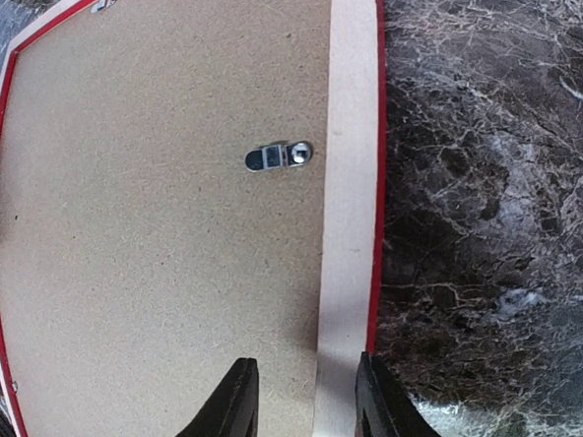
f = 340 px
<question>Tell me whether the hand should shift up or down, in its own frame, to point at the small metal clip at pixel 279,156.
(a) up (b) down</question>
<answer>(a) up</answer>
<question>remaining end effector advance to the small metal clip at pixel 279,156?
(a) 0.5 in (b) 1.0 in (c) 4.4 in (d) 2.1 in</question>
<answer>(d) 2.1 in</answer>
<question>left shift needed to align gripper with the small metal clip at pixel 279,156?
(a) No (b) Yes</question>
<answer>(b) Yes</answer>
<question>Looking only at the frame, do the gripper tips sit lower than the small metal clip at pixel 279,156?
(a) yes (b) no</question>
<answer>(a) yes</answer>
